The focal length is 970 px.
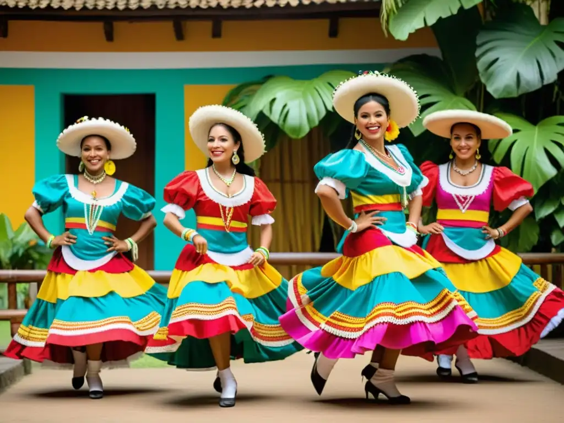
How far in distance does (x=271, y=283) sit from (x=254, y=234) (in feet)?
19.0

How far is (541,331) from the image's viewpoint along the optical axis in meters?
6.03

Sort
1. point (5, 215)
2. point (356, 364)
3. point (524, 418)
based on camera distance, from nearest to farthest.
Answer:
point (524, 418), point (356, 364), point (5, 215)

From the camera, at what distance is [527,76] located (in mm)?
8492

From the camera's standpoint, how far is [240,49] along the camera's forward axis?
11336 mm

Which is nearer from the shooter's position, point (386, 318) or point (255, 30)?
point (386, 318)

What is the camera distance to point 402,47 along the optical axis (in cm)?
1132

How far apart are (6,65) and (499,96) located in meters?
5.96

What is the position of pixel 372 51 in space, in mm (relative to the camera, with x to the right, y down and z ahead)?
(1047, -1860, 11258)

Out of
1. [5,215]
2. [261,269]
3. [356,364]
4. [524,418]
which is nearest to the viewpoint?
[524,418]

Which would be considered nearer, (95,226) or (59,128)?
(95,226)

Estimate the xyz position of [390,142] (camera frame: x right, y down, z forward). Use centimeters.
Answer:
(104, -66, 928)

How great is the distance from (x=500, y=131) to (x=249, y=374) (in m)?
2.41

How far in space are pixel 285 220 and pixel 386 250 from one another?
6334mm

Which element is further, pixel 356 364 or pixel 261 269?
pixel 356 364

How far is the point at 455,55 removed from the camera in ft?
31.4

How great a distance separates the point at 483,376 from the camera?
21.3 ft

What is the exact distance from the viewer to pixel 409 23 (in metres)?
8.97

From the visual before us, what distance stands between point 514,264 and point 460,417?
1683mm

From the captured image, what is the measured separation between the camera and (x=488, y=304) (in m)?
6.11

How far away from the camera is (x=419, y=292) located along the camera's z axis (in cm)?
497

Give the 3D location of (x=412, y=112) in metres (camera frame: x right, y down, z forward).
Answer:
(0.74, -0.56, 5.52)

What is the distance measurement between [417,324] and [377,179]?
0.87 metres
